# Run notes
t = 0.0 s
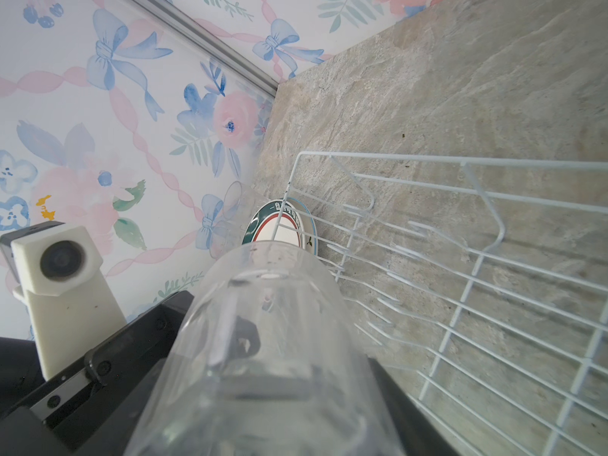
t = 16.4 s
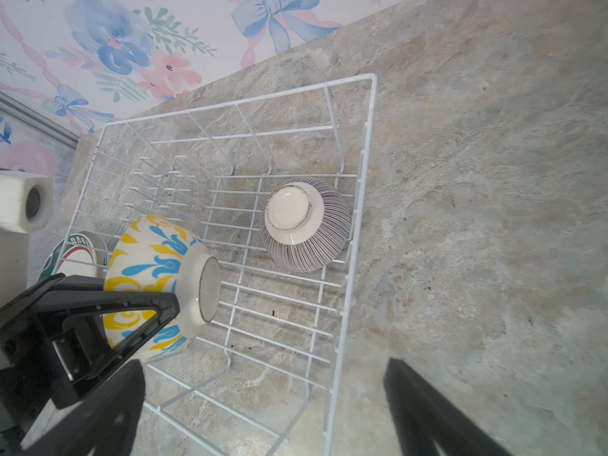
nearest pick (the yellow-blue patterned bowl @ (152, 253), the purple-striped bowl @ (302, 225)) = The yellow-blue patterned bowl
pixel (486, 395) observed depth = 0.26 meters
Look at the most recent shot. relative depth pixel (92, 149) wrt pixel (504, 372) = 0.35 meters
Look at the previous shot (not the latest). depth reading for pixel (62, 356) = 0.12 meters
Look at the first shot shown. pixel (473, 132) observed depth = 0.33 meters
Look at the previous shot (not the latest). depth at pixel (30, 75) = 0.40 meters
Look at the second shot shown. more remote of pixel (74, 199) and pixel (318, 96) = Pixel (74, 199)
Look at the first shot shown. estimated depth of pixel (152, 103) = 0.54 meters
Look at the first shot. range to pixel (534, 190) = 0.28 meters
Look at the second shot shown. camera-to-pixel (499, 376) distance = 0.26 meters
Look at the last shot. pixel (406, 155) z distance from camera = 0.34 meters
